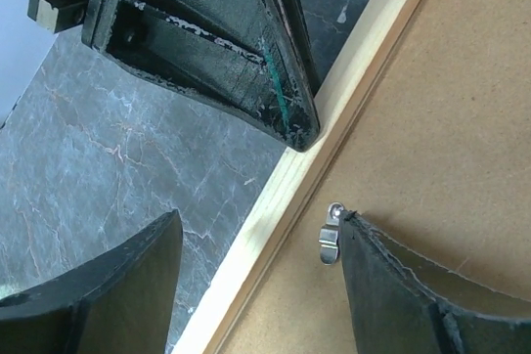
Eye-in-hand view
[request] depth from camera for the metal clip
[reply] Approx. 158 millimetres.
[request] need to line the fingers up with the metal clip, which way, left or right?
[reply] Right.
